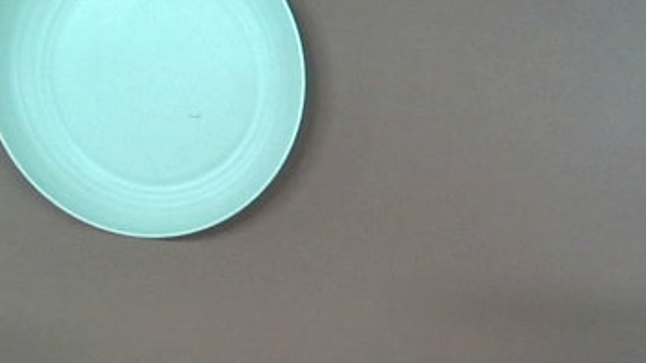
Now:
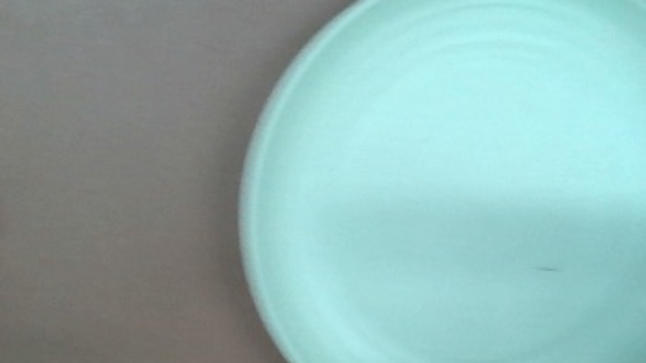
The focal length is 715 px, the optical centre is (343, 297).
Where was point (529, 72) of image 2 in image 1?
out of view
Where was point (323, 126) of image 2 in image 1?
[39, 9]
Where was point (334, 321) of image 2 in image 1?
[52, 145]
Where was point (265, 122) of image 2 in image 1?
out of view
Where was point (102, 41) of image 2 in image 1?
out of view
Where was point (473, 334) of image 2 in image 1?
[149, 160]
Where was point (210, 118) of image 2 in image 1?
out of view
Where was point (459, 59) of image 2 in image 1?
out of view
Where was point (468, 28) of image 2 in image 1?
out of view
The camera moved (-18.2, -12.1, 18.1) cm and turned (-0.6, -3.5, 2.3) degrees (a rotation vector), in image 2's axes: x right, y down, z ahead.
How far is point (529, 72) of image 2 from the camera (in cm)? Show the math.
In image 1: out of view, so can't triangulate
Depth ≈ 32.4 cm
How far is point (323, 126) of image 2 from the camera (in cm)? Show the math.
In image 1: (39, 9)
Lens distortion: small
With the camera's turn undone = (39, 9) rotated by (0.6, 3.5, -2.3) degrees = (77, 19)
Shift in x = 77 - 323 = -246 px
Pixels from centre = 77 - 343 = -266 px
Depth = (focal length * move right - pixels from centre * move ahead) / shift = (715 * (-18.2) - (-266) * 18.1) / (-246) = (-13013 - (-4814.6)) / (-246) = -8198.4 / (-246) = 33.3 cm
